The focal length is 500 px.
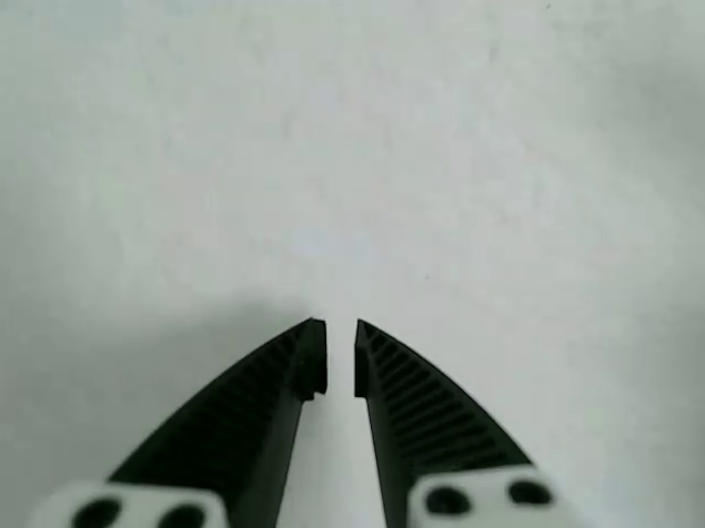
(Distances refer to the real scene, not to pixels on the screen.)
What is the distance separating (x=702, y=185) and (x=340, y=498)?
0.156 metres

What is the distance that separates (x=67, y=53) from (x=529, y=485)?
175mm

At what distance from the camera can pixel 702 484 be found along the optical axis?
16.8 centimetres

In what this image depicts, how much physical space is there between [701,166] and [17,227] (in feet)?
0.731

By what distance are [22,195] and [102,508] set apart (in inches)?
4.70

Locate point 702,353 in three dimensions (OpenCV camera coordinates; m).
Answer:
(0.115, 0.029, 0.169)

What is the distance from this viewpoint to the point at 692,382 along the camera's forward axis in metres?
0.168

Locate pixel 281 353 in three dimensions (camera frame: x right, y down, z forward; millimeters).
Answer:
(-16, 20, 116)

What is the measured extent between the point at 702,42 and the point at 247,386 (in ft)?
0.616

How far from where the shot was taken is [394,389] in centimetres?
10.1

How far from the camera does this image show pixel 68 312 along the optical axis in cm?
15.5

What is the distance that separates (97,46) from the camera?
0.160m

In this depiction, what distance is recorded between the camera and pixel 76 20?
0.160m

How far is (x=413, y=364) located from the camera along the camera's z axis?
11.0cm

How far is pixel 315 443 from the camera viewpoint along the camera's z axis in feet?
0.515

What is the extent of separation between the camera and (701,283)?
0.170 metres

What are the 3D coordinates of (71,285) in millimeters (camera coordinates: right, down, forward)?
(-87, 7, 155)
